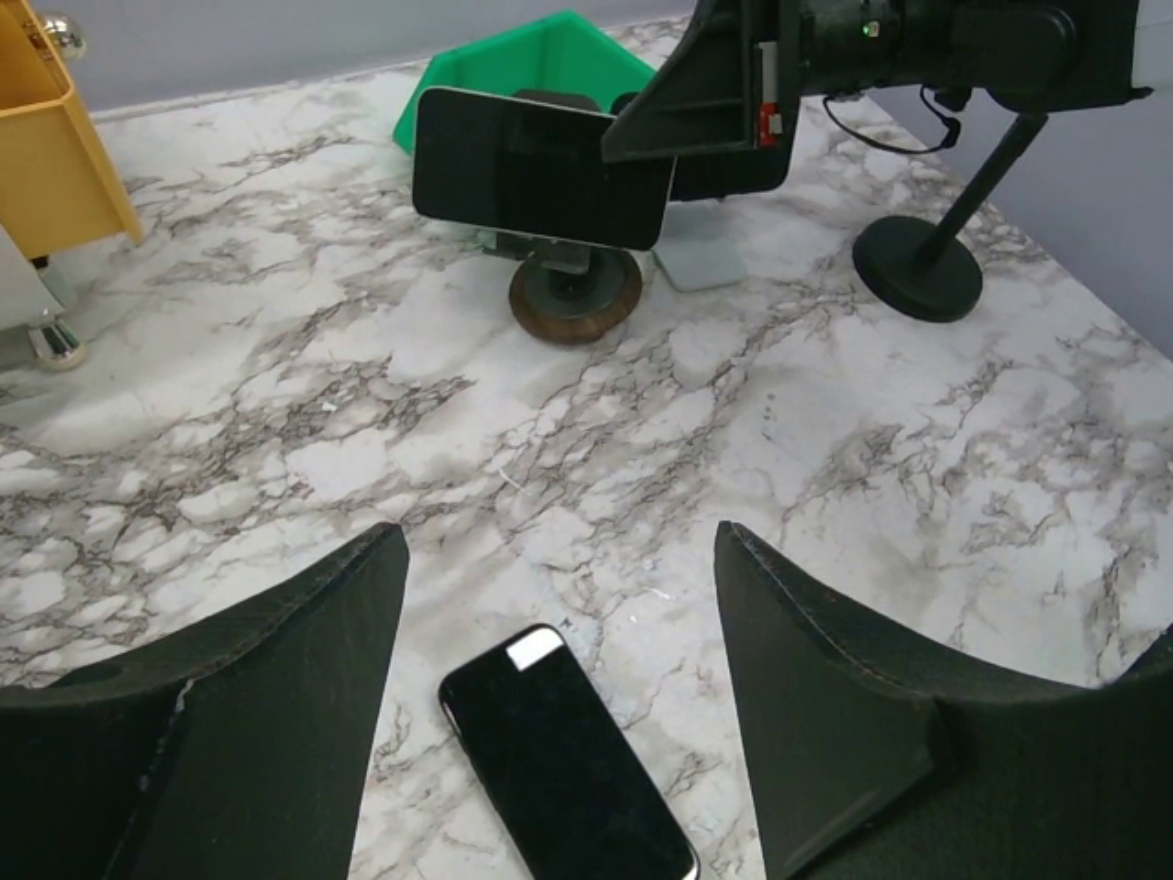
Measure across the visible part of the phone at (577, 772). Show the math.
Actual size ≈ 7.0 cm
Opposite edges: (503, 818), (627, 743)
Apparent size = √((627 - 503)² + (818 - 743)²) = 145 px
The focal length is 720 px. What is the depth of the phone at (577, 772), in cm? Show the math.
Depth = focal length · actual size / apparent size = 720 · 7.0 / 145 = 34.8 cm
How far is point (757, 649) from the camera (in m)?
0.111
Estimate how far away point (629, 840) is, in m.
0.341
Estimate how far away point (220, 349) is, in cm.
44.6
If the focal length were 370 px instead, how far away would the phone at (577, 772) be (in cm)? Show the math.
Depth = focal length · actual size / apparent size = 370 · 7.0 / 145 = 17.9 cm
